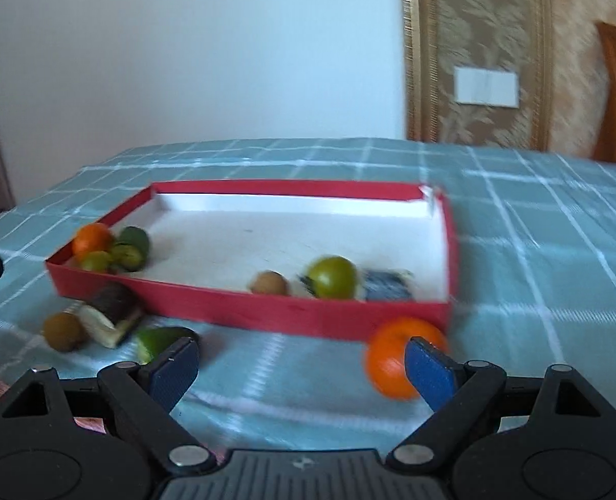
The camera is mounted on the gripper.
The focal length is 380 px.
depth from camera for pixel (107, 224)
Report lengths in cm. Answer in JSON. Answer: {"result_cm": 35.0}
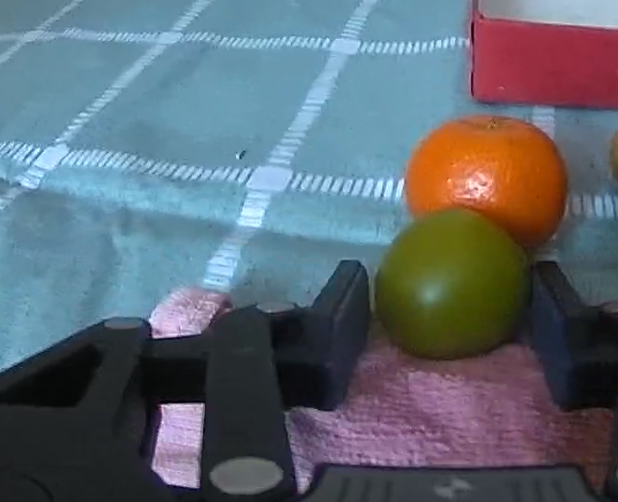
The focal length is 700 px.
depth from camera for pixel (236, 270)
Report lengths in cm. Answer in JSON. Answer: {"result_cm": 19.8}
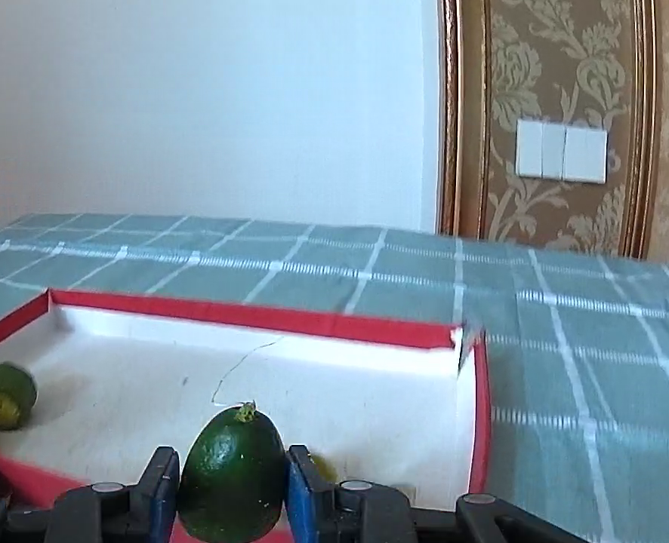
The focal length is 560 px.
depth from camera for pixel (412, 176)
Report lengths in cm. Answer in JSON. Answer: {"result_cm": 97.0}
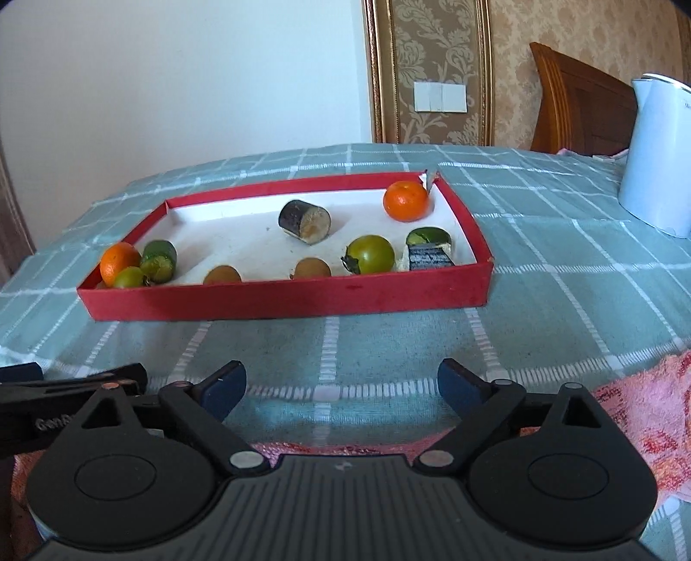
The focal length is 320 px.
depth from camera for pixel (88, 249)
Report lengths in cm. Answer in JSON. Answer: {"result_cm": 34.4}
